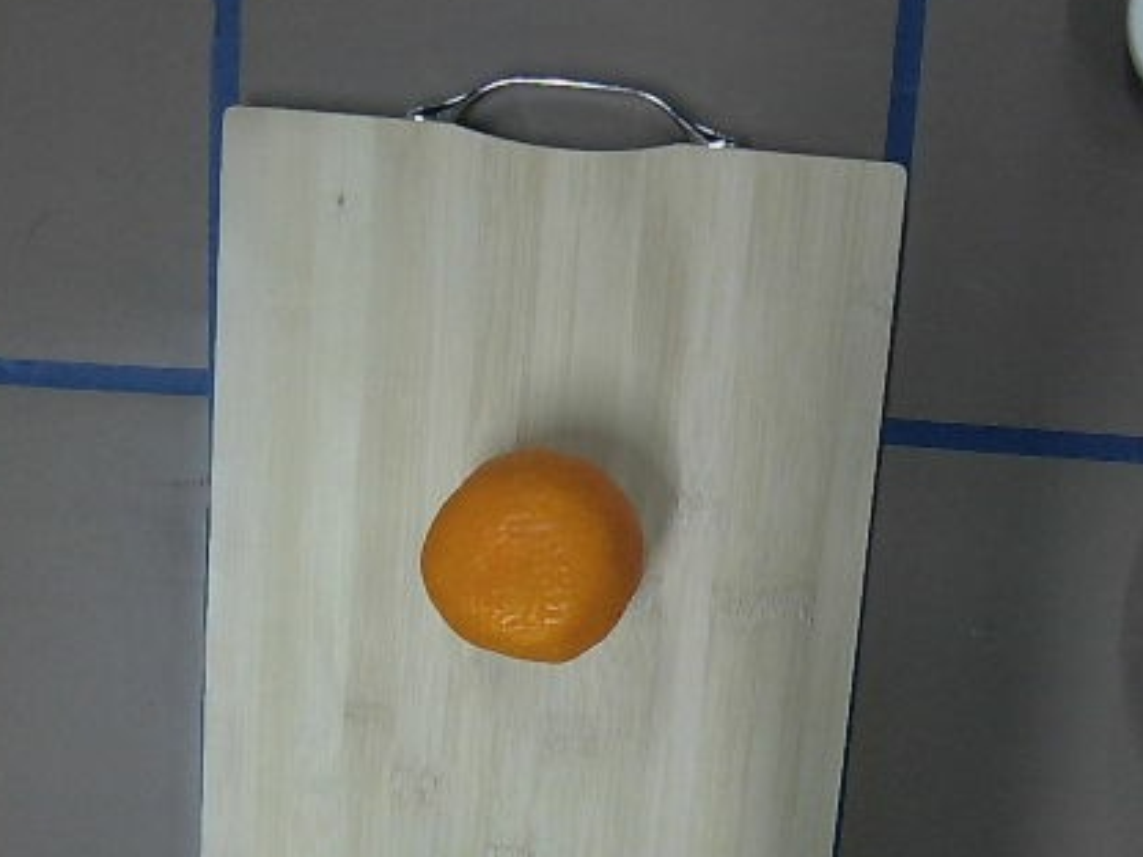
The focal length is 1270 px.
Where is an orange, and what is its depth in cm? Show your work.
Location: (537, 542)
Endpoints: (487, 650), (582, 459)
Span in pixels = √((582 - 487)² + (650 - 459)²) = 213 px
Physical span ≈ 7.0 cm
Distance from the camera = focal length · physical span / span in pixels = 1270 · 7.0 / 213 = 41.7 cm
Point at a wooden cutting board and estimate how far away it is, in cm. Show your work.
Location: (592, 839)
Endpoints: (209, 544), (858, 600)
Span in pixels = √((858 - 209)² + (600 - 544)²) = 651 px
Physical span ≈ 24.0 cm
Distance from the camera = focal length · physical span / span in pixels = 1270 · 24.0 / 651 = 46.8 cm
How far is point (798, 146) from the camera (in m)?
0.46
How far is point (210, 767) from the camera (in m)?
0.48
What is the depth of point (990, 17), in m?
0.45
